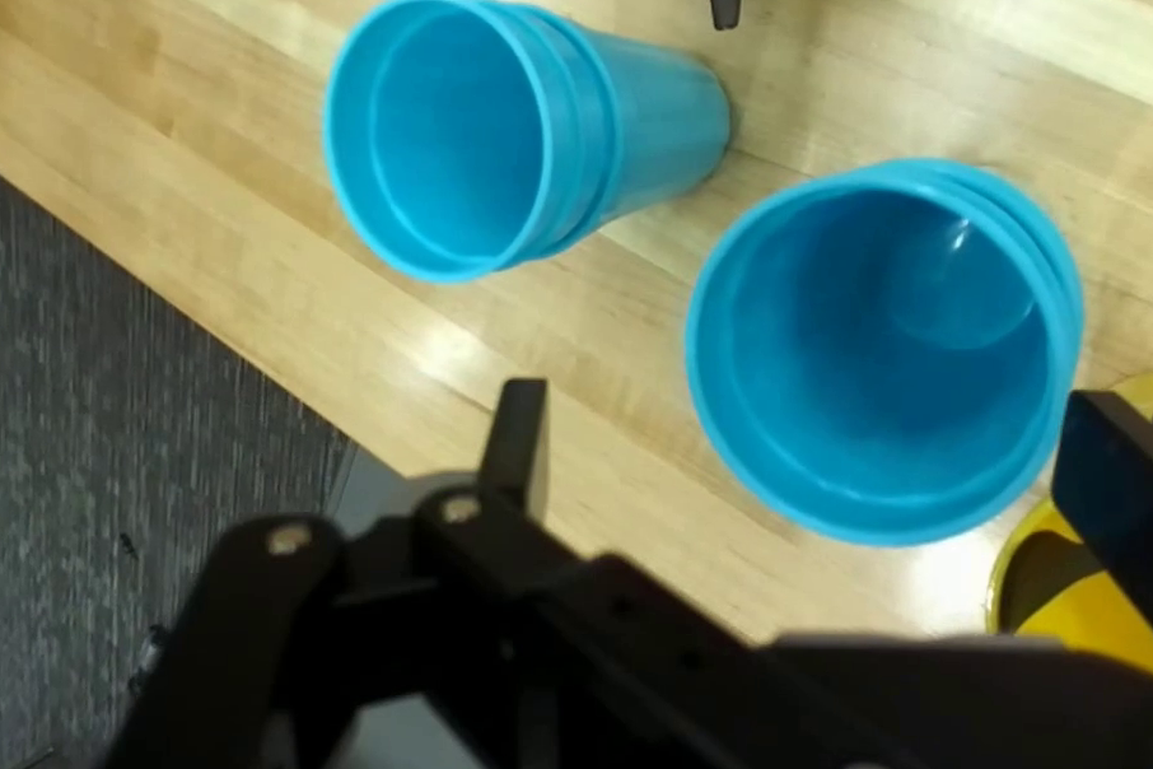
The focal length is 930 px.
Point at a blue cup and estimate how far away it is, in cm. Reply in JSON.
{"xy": [886, 316], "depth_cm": 32.2}
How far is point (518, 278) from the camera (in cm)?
43.5
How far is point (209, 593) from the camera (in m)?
0.10
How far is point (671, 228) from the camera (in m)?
0.39
